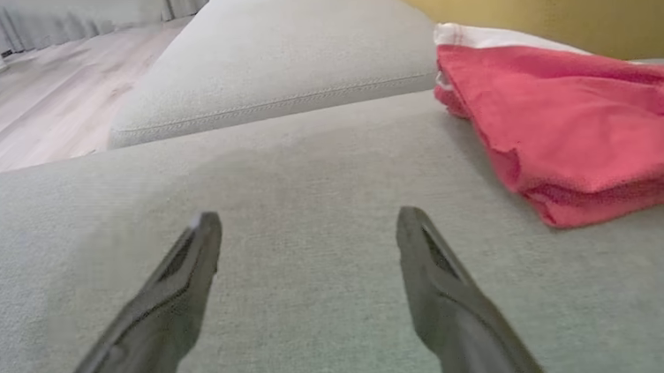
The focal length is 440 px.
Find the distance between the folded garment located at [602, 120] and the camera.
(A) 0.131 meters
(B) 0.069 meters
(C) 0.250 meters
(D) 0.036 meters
C
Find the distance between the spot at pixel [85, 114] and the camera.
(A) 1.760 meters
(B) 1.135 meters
A
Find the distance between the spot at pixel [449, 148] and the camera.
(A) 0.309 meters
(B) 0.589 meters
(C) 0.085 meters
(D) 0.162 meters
A
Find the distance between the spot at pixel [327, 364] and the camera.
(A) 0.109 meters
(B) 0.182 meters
B
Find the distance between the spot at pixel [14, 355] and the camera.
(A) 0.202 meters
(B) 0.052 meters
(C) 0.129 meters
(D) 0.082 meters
A
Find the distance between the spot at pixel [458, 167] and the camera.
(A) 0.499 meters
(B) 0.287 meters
B
